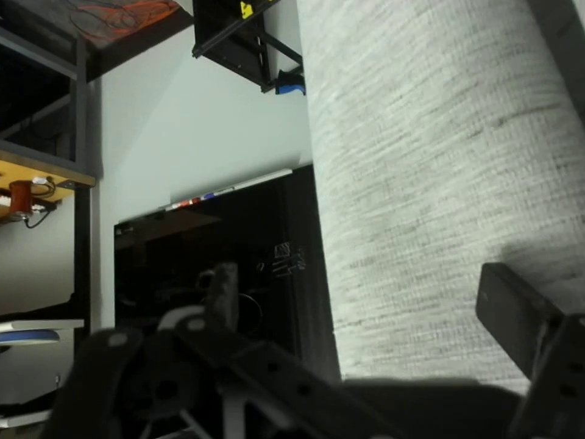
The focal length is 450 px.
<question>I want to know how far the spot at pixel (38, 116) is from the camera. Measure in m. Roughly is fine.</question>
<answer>2.6 metres</answer>
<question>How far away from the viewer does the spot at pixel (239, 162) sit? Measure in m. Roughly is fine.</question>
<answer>1.9 metres</answer>
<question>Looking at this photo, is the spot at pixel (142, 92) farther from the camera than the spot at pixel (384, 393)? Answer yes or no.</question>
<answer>yes</answer>
